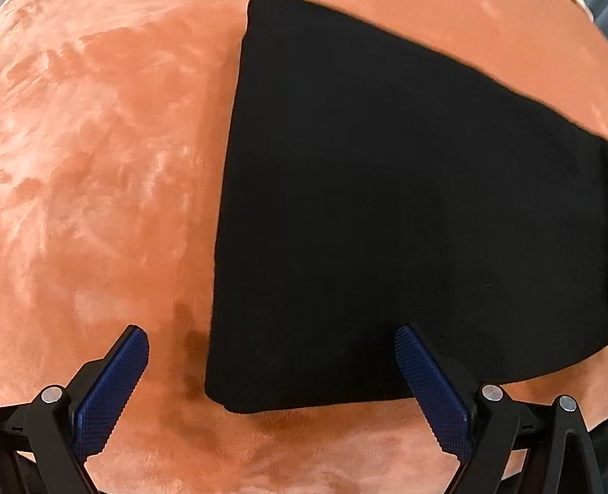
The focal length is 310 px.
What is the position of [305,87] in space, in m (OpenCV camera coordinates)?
(0.002, -0.087, 0.155)

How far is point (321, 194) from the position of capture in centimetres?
14.2

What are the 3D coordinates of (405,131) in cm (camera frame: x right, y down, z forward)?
(5.9, -6.5, 16.3)

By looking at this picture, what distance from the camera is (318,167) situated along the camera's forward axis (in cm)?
14.5

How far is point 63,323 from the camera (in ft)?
0.407

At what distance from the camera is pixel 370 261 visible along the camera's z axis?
14.0 cm

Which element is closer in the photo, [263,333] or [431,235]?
[263,333]

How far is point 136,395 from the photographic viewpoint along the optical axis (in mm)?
124

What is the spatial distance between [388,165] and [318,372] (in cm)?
10.6

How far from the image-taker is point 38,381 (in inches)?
4.46

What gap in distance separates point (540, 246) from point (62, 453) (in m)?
0.255

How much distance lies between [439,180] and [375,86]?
6.6 cm

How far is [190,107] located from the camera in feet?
0.555

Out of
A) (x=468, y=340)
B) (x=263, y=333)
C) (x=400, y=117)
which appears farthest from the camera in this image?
(x=400, y=117)

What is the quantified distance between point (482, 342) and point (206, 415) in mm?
148

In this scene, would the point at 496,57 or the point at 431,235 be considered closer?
the point at 431,235

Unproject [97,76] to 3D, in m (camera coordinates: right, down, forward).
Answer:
(-0.151, -0.129, 0.169)

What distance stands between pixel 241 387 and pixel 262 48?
181mm

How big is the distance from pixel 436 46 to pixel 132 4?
0.947ft

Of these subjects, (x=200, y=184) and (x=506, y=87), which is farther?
(x=506, y=87)

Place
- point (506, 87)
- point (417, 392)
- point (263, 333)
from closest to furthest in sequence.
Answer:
point (417, 392) → point (263, 333) → point (506, 87)

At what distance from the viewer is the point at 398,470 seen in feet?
0.435

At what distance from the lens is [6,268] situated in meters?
0.122
